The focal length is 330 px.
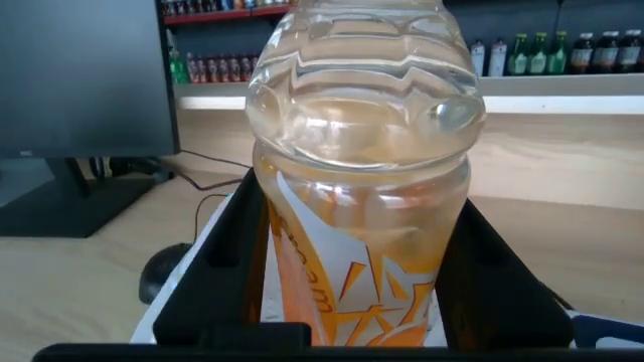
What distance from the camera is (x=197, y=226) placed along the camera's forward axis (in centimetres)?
49.7

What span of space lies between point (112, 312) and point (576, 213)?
59.4 centimetres

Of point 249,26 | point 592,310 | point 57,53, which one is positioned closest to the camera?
point 592,310

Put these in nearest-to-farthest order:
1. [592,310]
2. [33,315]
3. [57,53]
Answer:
[592,310] < [33,315] < [57,53]

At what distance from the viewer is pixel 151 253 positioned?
447mm

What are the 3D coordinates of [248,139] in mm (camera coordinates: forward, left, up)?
(607, 129, 78)

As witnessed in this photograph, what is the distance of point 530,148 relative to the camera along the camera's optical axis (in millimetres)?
461

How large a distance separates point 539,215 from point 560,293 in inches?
5.88

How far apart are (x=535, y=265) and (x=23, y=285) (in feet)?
2.011

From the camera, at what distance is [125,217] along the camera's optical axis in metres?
0.537

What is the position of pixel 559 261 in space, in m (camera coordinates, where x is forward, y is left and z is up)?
(0.374, -0.274, -0.090)

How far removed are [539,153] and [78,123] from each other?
0.672 m

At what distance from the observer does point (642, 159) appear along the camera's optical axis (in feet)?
1.387

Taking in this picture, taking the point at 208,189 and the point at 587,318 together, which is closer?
the point at 587,318

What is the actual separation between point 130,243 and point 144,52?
26.8cm

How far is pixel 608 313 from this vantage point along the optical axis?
0.311 m

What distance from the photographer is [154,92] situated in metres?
0.462

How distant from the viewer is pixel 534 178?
477 millimetres

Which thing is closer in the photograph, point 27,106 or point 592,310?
point 592,310

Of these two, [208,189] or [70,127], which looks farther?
[208,189]

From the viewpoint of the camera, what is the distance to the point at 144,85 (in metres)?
0.463

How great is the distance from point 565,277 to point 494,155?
0.626 feet

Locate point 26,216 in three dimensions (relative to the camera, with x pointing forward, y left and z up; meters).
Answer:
(0.554, 0.486, -0.057)
